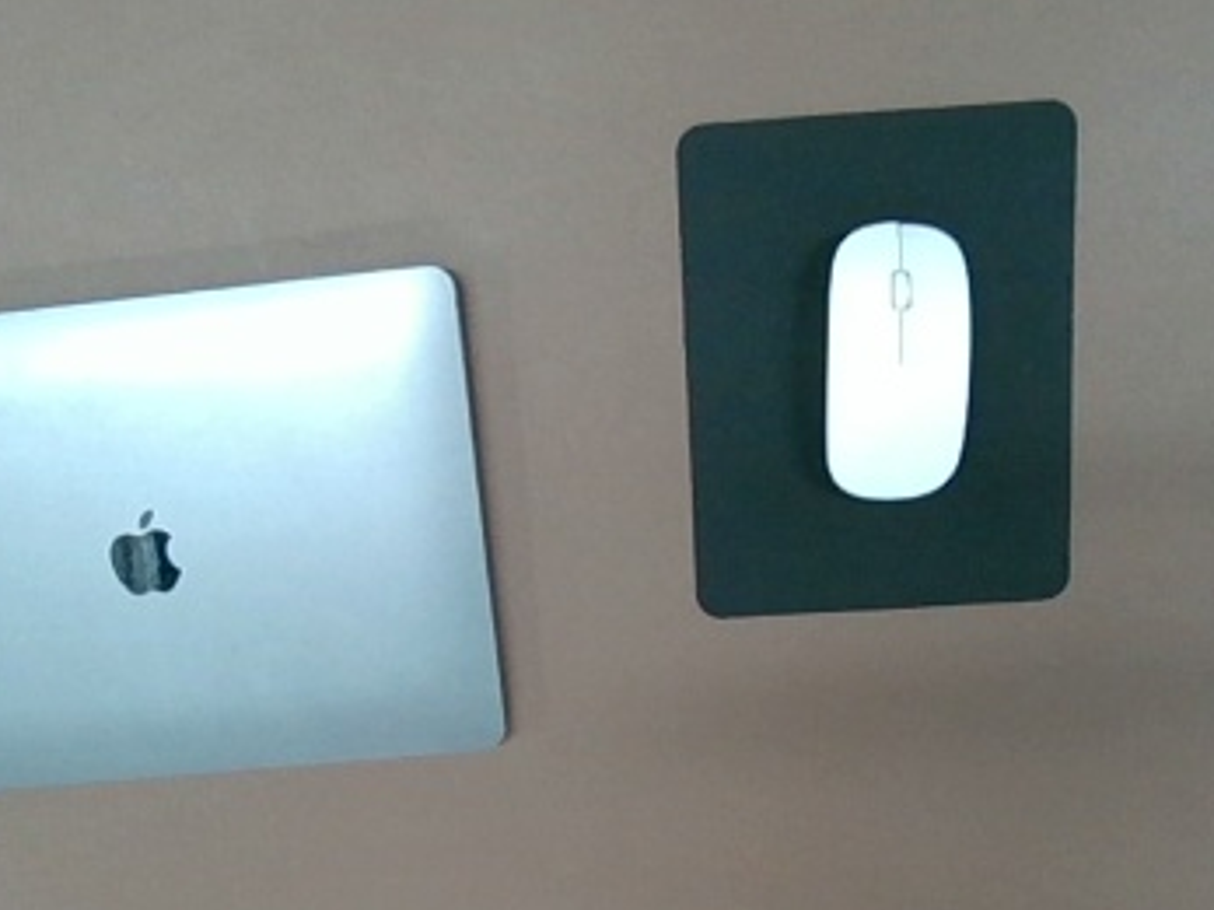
Question: I'm about to grab the white mouse at pixel column 900, row 358. How wide is it?
Answer: Edge to edge, the white mouse at pixel column 900, row 358 spans 0.060 metres.

Question: Can you tell how far the white mouse at pixel column 900, row 358 is from the camera?
Answer: In this image, the depth of the white mouse at pixel column 900, row 358 is roughly 0.554 metres.

Question: Camera distance of the closed silver laptop at pixel column 138, row 533?
Answer: Measured from the camera, the closed silver laptop at pixel column 138, row 533 is 0.597 metres away.

Question: Sanity check: how long is the white mouse at pixel column 900, row 358 really?
Answer: The estimate for the length of the white mouse at pixel column 900, row 358 is 0.112 metres.

